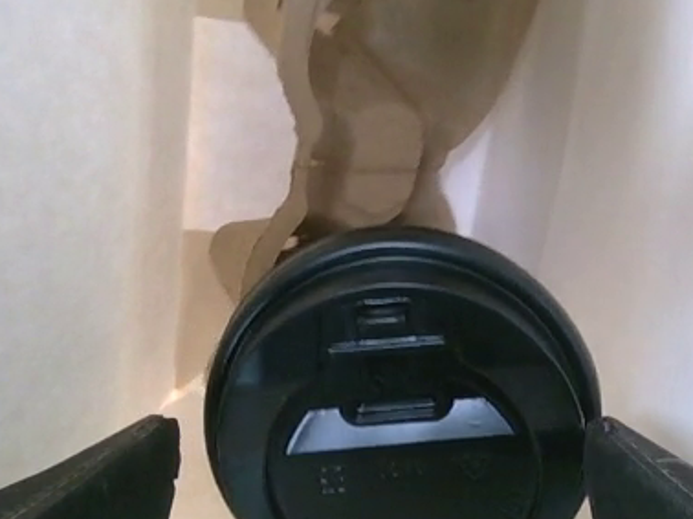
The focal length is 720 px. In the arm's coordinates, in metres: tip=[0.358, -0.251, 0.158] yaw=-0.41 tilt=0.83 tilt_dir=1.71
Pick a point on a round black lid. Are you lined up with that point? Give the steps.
Round black lid: pixel (404, 441)
Spot straight below the gripper: (379, 436)
Offset right in the image ~ 0.009 m
Offset up in the image ~ 0.002 m
Image right, in the arm's axes = (cos(yaw), sin(yaw)) = (cos(-0.41), sin(-0.41)) = (0.917, -0.399)
Image up, in the arm's axes = (-sin(yaw), cos(yaw)) = (0.399, 0.917)
Move = offset right * image right + offset up * image up = 0.009 * (0.917, -0.399) + 0.002 * (0.399, 0.917) = (0.009, -0.002) m
Goal = tip + move = (0.358, -0.251) + (0.009, -0.002) = (0.367, -0.253) m
Distance to move = sqrt(0.009**2 + (-0.002)**2) = 0.009 m
Lined up (within 0.02 m)? 0.009 < 0.02, so yes
